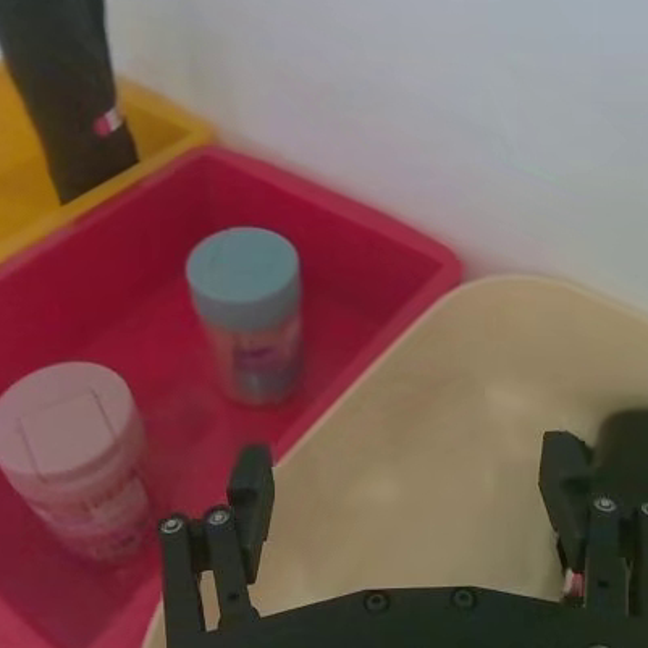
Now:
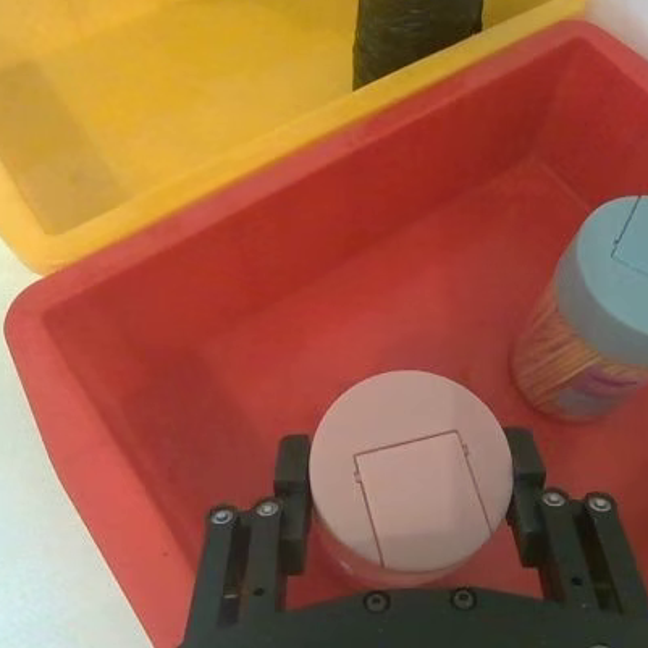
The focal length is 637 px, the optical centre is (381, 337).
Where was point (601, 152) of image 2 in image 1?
[252, 224]
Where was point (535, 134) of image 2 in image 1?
[212, 227]
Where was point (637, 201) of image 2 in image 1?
[227, 232]
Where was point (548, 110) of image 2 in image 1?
[212, 208]
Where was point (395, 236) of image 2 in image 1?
[121, 321]
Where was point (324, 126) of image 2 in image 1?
[20, 245]
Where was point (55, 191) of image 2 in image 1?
out of view
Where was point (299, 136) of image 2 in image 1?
[2, 255]
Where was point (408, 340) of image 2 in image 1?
[138, 386]
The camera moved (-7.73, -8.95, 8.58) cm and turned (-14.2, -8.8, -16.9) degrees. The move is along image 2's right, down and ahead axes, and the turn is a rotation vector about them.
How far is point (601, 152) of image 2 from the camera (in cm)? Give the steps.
In image 1: (252, 224)
Lens distortion: small
With the camera's turn undone = (252, 224) rotated by (14.2, 8.8, 16.9) degrees = (409, 34)
Parallax in x = 409 - 601 = -192 px
Pixels from centre = 409 - 381 = 28 px
Depth = (focal length · move right - pixels from centre · move ahead) / parallax = (637 · (-7.73) - 28 · 8.58) / (-192) = (-4924.01 - 240.24) / (-192) = -5164.25 / (-192) = 26.9 cm
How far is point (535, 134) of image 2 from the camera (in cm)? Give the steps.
In image 1: (212, 227)
Lens distortion: small
With the camera's turn undone = (212, 227) rotated by (14.2, 8.8, 16.9) degrees = (368, 26)
Parallax in x = 368 - 535 = -167 px
Pixels from centre = 368 - 381 = -13 px
Depth = (focal length · move right - pixels from centre · move ahead) / parallax = (637 · (-7.73) - (-13) · 8.58) / (-167) = (-4924.01 - (-111.54)) / (-167) = -4812.47 / (-167) = 28.8 cm
